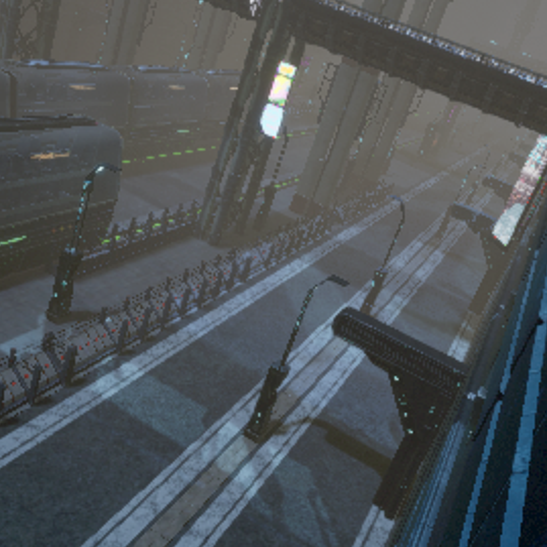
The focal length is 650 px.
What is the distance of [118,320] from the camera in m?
20.5

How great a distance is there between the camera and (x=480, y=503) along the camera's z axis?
4.45 metres

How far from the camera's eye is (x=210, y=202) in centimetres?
3004

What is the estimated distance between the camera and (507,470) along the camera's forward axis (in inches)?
159

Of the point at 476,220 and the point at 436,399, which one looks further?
the point at 476,220

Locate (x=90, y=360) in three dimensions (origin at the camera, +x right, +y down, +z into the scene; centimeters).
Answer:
(-543, 258, 1992)

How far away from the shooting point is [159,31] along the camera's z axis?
6448cm

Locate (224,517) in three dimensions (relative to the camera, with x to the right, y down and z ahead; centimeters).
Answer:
(-115, 597, 1635)

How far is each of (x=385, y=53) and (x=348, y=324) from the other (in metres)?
12.6

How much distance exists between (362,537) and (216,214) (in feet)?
55.3

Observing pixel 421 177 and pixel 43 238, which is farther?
pixel 421 177

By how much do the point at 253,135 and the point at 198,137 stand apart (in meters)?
16.7

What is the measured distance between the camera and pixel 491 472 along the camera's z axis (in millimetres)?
4652

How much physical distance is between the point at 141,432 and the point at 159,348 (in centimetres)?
422

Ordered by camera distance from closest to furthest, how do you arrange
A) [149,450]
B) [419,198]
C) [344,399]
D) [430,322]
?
[149,450] < [344,399] < [430,322] < [419,198]

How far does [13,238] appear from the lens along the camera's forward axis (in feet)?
72.3

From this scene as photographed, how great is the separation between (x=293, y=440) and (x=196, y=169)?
1088 inches

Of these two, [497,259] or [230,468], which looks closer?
[230,468]

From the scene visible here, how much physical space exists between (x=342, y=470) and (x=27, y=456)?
28.4ft

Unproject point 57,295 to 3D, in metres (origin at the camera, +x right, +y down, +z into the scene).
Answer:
(-6.77, 0.66, 21.00)

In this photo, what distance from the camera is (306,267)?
32.1 metres

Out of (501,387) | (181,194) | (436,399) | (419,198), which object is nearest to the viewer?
(501,387)

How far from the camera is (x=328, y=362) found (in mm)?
24489
